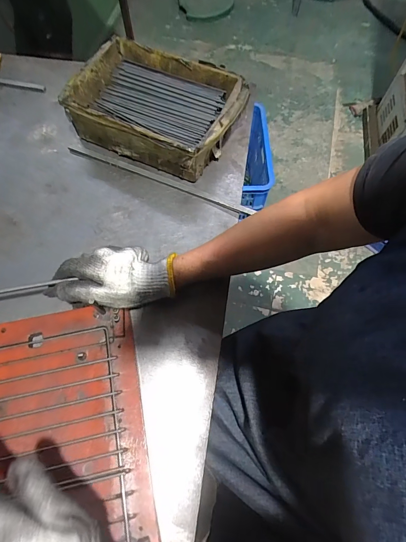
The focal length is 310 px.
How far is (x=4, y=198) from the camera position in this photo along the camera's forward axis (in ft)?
1.573

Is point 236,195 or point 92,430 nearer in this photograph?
point 92,430

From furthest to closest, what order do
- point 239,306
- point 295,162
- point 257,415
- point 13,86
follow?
point 295,162 > point 239,306 > point 13,86 > point 257,415

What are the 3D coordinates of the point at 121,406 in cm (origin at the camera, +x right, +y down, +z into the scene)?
(-9.5, 15.7, 35.8)

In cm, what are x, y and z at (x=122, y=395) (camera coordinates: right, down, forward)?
(-9.5, 14.5, 36.3)

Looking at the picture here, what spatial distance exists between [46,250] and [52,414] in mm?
220

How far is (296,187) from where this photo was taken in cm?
134.9

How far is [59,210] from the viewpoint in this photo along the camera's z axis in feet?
1.550

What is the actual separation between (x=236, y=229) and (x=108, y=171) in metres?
0.259

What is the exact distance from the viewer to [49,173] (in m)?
0.500

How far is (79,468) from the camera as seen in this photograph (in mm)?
332

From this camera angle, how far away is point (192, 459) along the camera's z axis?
0.353m

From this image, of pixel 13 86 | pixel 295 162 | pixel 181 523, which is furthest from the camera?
pixel 295 162

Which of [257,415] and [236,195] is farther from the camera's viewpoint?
[236,195]

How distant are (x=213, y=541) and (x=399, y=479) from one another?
565 millimetres

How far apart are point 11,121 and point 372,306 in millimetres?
629

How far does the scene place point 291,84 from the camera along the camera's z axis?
1604 millimetres

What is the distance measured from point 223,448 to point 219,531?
0.241 m

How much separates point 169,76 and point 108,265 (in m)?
0.363

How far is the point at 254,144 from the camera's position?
1.253 metres

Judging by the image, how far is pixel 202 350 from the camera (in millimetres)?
402

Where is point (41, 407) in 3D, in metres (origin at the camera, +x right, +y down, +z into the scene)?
(-0.184, 0.155, 0.353)

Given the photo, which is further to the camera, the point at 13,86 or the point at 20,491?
the point at 13,86
